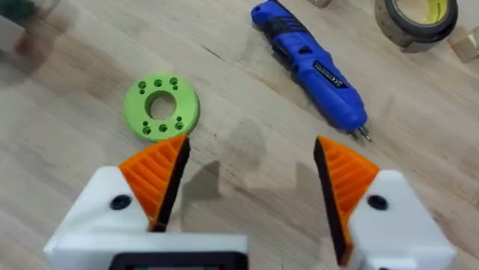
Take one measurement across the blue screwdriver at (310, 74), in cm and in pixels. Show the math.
True size ≈ 5.0 cm
Endpoints: (298, 84), (331, 59)
Size in the image = √((331 − 298)² + (84 − 59)²) = 41 px
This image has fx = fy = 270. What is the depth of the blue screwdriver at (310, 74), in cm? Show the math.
Depth = focal length × true size / size in the image = 270 × 5.0 / 41 = 32.9 cm
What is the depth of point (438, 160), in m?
0.37
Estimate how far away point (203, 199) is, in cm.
33.4
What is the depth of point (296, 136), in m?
0.36
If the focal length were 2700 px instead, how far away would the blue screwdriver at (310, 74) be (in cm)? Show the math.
Depth = focal length × true size / size in the image = 2700 × 5.0 / 41 = 329.3 cm
